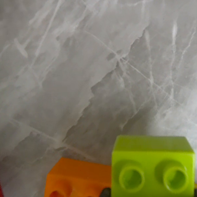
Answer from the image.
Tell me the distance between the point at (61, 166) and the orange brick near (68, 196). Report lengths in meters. 0.016 m
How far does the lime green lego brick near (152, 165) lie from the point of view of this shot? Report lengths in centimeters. 8.5 cm
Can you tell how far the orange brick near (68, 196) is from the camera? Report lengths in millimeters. 120 mm
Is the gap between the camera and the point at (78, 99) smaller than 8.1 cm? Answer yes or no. No
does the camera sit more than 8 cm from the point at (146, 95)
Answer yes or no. Yes
